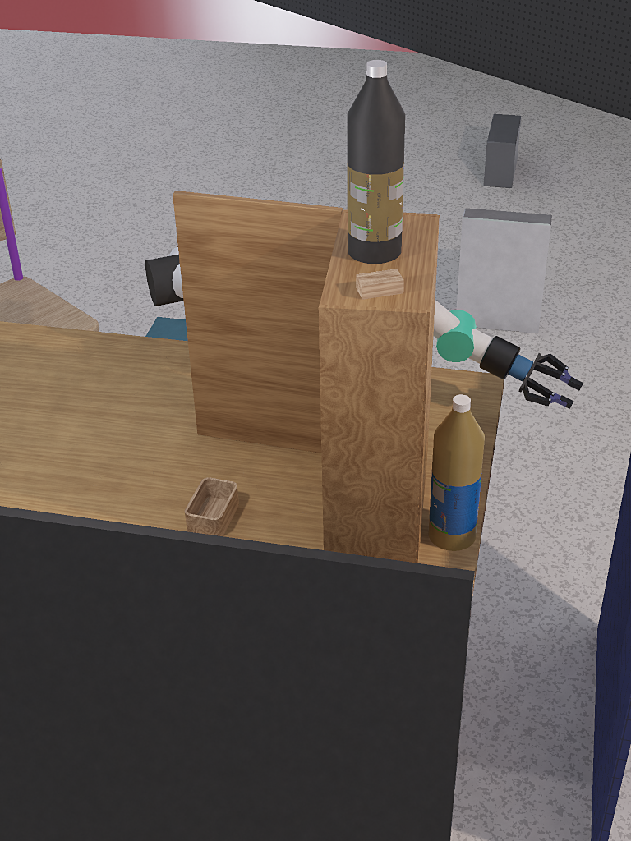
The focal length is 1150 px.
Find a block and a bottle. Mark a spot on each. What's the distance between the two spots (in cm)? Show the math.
Block: pixel (379, 283), depth ≈ 175.1 cm
Bottle: pixel (375, 170), depth ≈ 174.8 cm
Offset in the image plane ≈ 17.2 cm
Depth offset = 175.1 - 174.8 = 0.3 cm
Distance = sqrt(offset in the image plane^2 + depth offset^2) = sqrt(17.2^2 + 0.3^2) = 17.2 cm
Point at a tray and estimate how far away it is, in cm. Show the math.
Pixel: (212, 507)
Opposite edges: (189, 503), (235, 509)
Span in the image = sqrt((235 - 189)^2 + (509 - 503)^2) = 46 px
Actual span ≈ 8.8 cm
Depth = focal length * actual span / span in the image = 1150 * 8.8 / 46 = 220.0 cm
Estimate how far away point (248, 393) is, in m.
2.292
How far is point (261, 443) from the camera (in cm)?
236.2
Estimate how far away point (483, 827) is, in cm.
252.0
